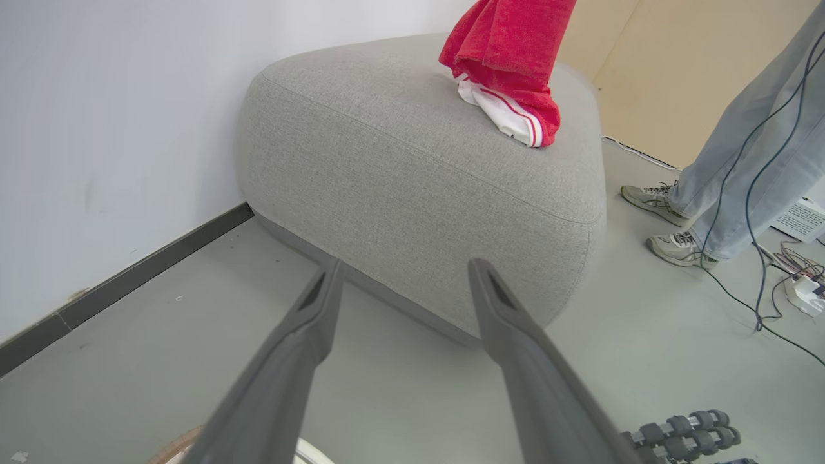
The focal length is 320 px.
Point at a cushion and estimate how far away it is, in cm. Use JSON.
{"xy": [413, 160], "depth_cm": 37.7}
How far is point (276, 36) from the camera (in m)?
0.486
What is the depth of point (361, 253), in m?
0.450
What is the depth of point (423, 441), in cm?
42.1
